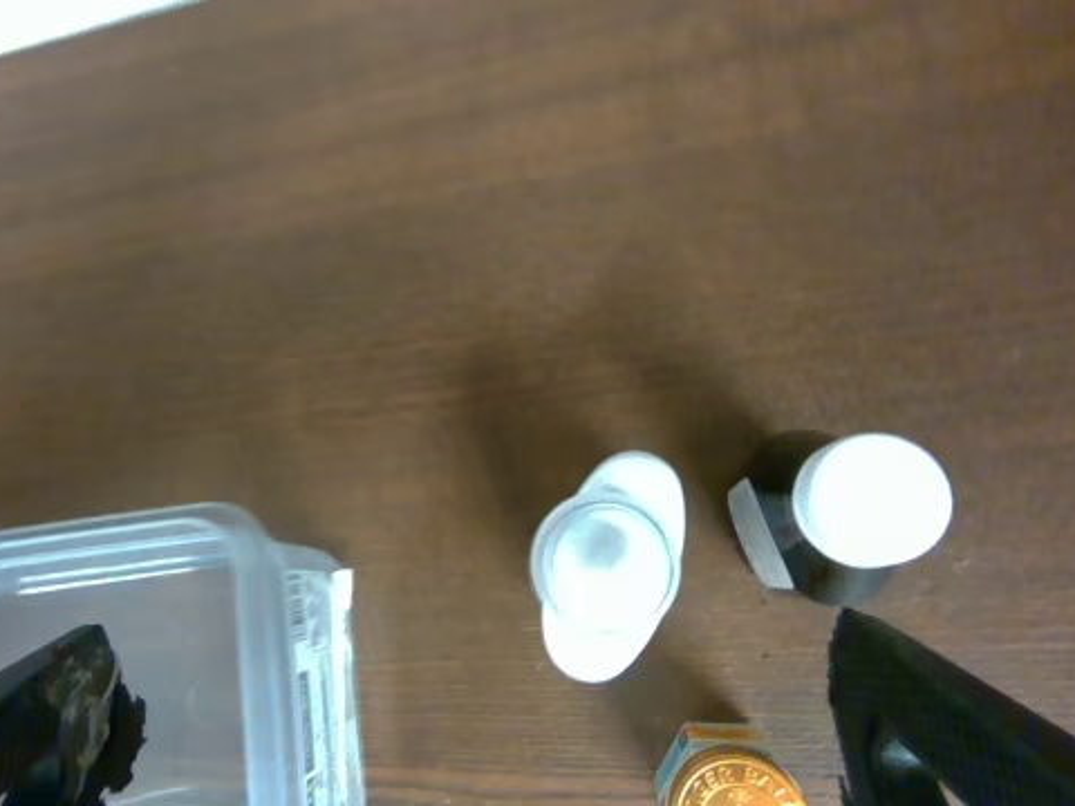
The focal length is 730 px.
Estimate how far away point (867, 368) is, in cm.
27.5
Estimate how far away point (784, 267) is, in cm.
29.1
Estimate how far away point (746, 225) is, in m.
0.299
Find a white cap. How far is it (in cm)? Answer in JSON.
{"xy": [870, 484], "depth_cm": 16.5}
